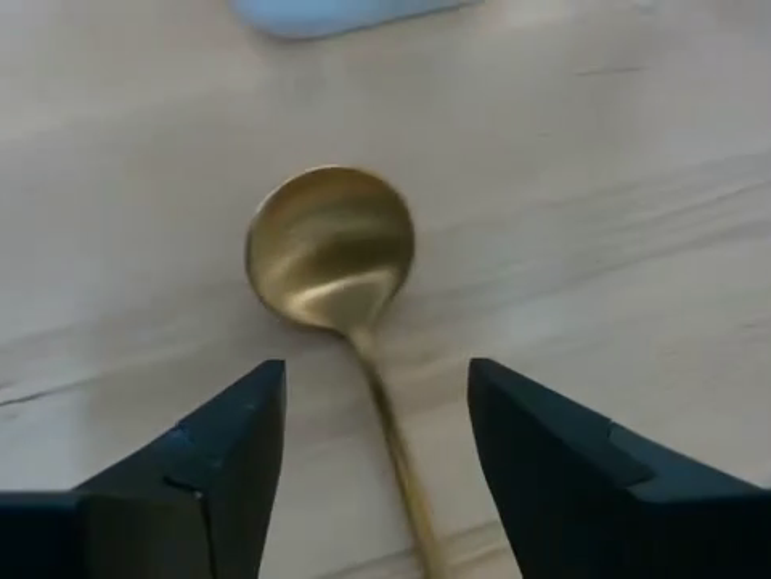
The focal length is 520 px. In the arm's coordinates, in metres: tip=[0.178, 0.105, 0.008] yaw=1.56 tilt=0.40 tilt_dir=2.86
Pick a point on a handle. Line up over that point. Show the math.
Handle: at (399, 459)
Where the gripper would land: (366, 374)
Error right in the picture ≈ 0.008 m
Error up in the picture ≈ -0.021 m
Picture right, in the arm's axes = (cos(yaw), sin(yaw)) = (cos(1.56), sin(1.56)) = (0.011, 1.000)
Picture up, in the arm's axes = (-sin(yaw), cos(yaw)) = (-1.000, 0.011)
Move = error right × picture right + error up × picture up = 0.008 × (0.011, 1.000) + (-0.021) × (-1.000, 0.011) = (0.021, 0.008) m
New position = tip + move = (0.178, 0.105) + (0.021, 0.008) = (0.199, 0.113) m
Distance to move = √(0.021² + 0.008²) = 0.022 m
Lined up to begin with (within 0.02 m)? 0.022 ≥ 0.02, so no
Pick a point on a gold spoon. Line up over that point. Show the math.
Gold spoon: at (334, 256)
Where the gripper would land: (366, 374)
Error right in the picture ≈ -0.009 m
Error up in the picture ≈ 0.027 m
Picture right, in the arm's axes = (cos(yaw), sin(yaw)) = (cos(1.56), sin(1.56)) = (0.011, 1.000)
Picture up, in the arm's axes = (-sin(yaw), cos(yaw)) = (-1.000, 0.011)
Move = error right × picture right + error up × picture up = -0.009 × (0.011, 1.000) + 0.027 × (-1.000, 0.011) = (-0.027, -0.009) m
New position = tip + move = (0.178, 0.105) + (-0.027, -0.009) = (0.151, 0.096) m
Distance to move = √((-0.027)² + (-0.009)²) = 0.028 m
Lined up to begin with (within 0.02 m)? 0.028 ≥ 0.02, so no
